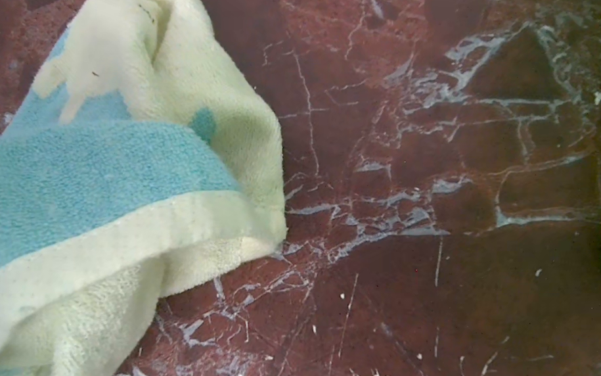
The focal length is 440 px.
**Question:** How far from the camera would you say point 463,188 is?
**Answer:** 210 mm

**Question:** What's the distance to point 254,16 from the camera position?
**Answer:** 245 mm

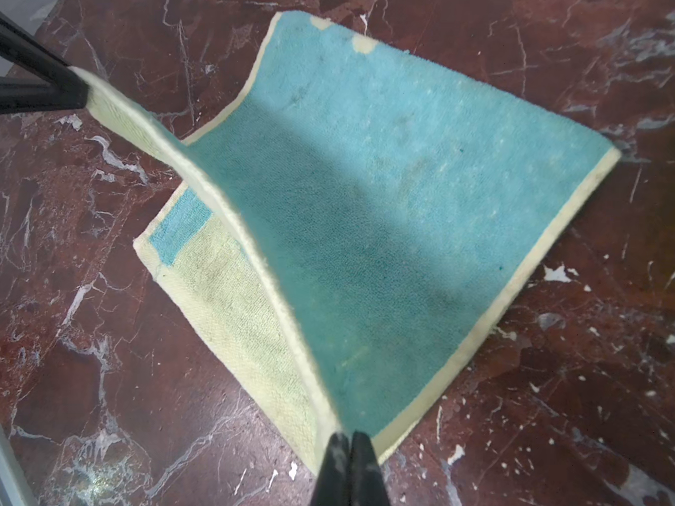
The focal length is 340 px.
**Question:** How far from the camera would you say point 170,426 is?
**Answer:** 232 mm

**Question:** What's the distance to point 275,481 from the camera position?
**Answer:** 196 mm

